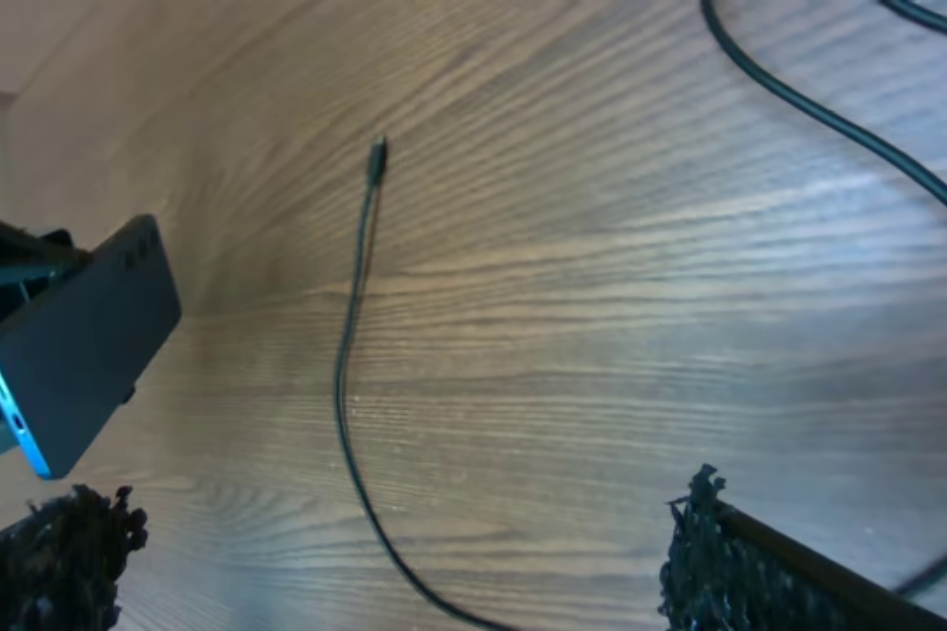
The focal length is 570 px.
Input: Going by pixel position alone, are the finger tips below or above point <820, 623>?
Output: In the frame, the finger tips are above point <820, 623>.
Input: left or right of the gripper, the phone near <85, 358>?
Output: From what I can see, left.
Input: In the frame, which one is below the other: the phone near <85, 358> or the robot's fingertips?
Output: The robot's fingertips appear below the phone near <85, 358> in the frame.
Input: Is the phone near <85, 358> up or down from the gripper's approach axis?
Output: It's down in the gripper's frame.
